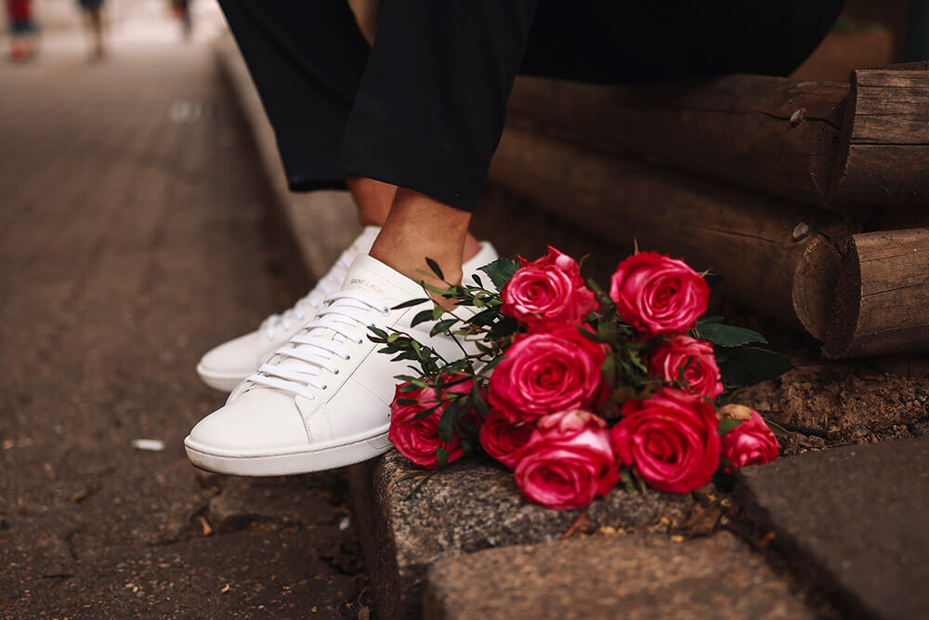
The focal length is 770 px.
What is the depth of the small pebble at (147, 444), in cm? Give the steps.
Opposite edges: (132, 444), (165, 446)
Real span parallel to the image plane ≈ 6.4 cm
Span in pixels = sqrt((165 - 132)^2 + (446 - 444)^2) = 33 px
Depth = focal length * real span / span in pixels = 770 * 6.4 / 33 = 149.3 cm
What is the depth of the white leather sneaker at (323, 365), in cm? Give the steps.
Opposite edges: (413, 280), (222, 473)
Real span parallel to the image plane ≈ 33.3 cm
Span in pixels = sqrt((413 - 222)^2 + (473 - 280)^2) = 272 px
Depth = focal length * real span / span in pixels = 770 * 33.3 / 272 = 94.3 cm
